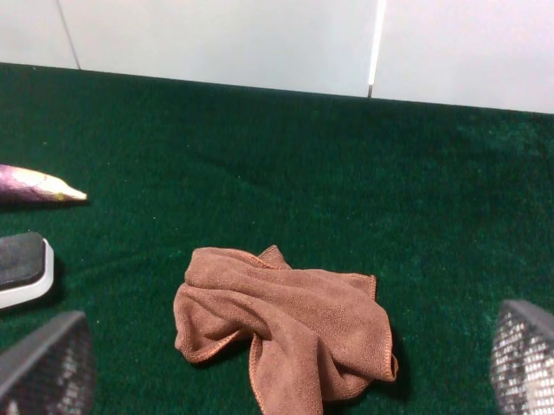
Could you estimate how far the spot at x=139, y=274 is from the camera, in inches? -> Approximately 19.3 inches.
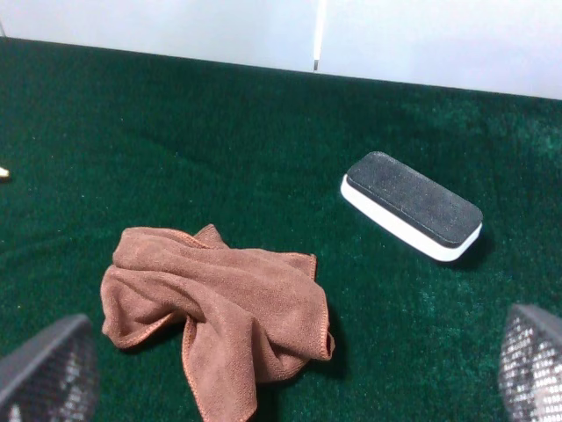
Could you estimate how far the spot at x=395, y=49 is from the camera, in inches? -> Approximately 25.8 inches.
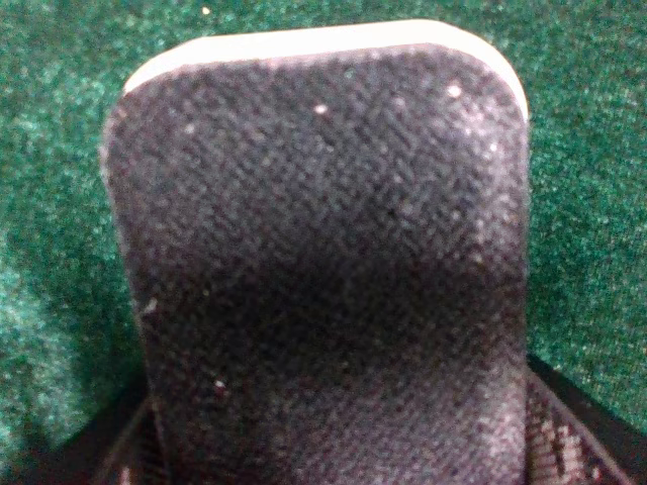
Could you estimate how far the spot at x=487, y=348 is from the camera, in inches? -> Approximately 3.3 inches.
